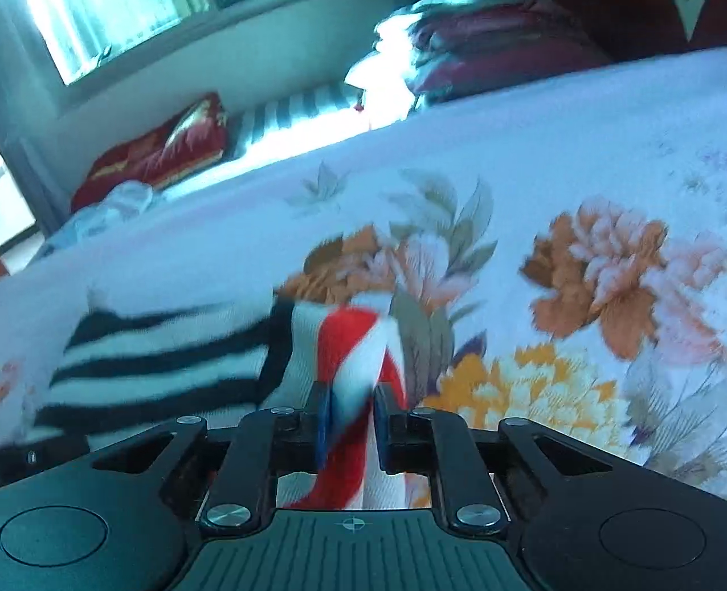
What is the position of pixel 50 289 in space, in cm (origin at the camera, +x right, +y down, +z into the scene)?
(-36.5, -0.5, 40.1)

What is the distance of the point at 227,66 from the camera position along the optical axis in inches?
59.85

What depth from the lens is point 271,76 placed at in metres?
1.58

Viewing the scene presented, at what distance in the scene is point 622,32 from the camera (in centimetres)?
82.0

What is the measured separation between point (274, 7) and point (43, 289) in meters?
1.54

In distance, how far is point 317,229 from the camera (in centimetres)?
32.4

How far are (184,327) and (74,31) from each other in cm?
208.8

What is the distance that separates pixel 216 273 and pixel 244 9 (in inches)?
63.84

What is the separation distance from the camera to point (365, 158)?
1.238ft

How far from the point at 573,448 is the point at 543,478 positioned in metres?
0.02

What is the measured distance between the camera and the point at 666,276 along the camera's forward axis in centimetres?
20.0

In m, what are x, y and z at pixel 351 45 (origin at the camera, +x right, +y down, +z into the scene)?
(-0.045, -1.030, 1.546)

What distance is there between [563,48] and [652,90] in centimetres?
52.4

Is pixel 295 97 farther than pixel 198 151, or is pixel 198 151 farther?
pixel 295 97

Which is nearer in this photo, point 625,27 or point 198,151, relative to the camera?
point 625,27

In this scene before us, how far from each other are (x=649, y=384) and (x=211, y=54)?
1.84 metres

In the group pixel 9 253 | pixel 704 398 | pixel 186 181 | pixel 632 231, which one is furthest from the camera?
pixel 9 253

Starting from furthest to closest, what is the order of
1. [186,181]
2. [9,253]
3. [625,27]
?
[9,253] > [186,181] > [625,27]

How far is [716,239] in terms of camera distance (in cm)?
20.0

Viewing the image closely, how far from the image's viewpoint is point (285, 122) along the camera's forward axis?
1.37m

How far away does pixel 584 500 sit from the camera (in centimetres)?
5.7

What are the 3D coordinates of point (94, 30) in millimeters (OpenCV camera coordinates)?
(-1235, -1226, 1390)

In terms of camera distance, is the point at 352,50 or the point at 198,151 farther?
the point at 352,50
